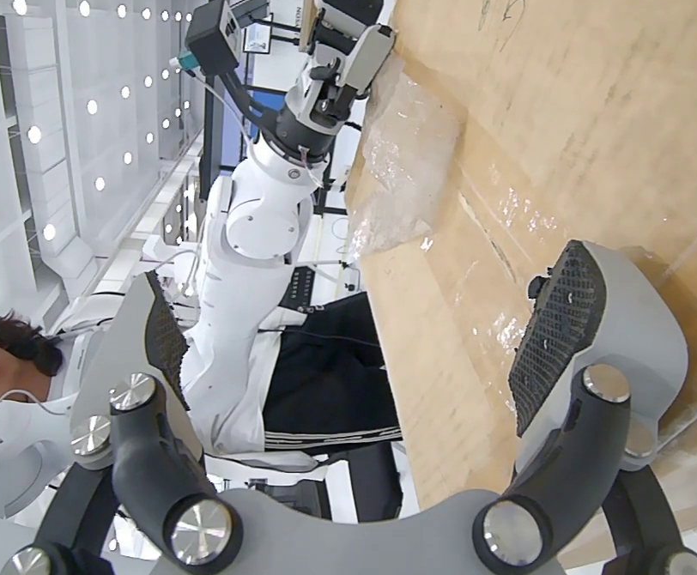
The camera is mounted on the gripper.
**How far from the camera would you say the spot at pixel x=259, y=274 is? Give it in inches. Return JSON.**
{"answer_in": 18.6}

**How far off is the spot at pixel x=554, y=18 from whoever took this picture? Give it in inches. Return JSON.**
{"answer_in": 4.5}

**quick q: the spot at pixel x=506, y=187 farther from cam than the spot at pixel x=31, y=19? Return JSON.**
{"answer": false}

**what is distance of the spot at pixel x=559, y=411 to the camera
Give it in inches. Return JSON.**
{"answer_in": 3.0}

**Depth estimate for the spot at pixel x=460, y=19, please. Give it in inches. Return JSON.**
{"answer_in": 6.8}

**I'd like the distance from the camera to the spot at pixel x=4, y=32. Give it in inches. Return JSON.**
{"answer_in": 121.3}

